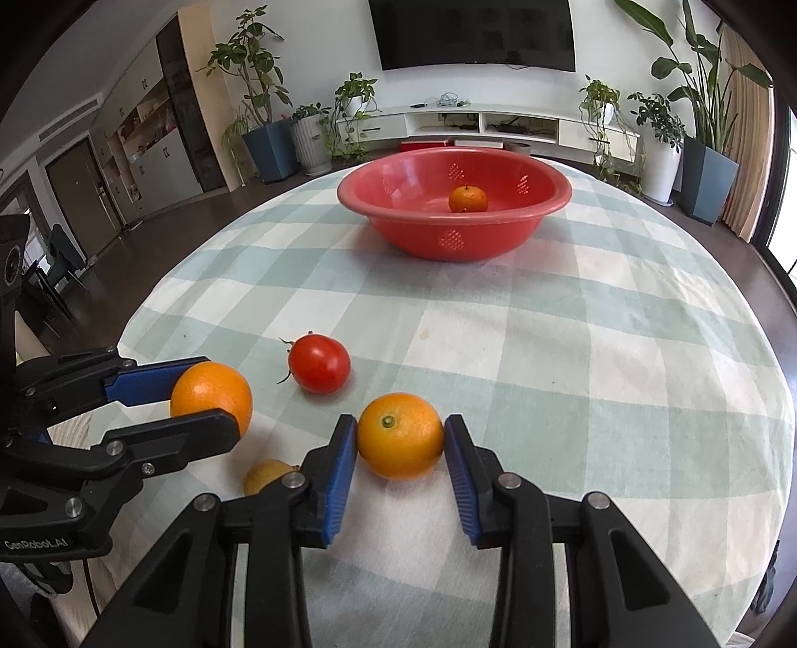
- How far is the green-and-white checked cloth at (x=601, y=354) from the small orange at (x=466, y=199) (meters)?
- 0.181m
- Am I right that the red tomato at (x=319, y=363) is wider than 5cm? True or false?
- false
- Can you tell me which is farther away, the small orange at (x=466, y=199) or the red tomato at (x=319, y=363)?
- the small orange
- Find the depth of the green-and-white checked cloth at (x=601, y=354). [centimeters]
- 15.1cm
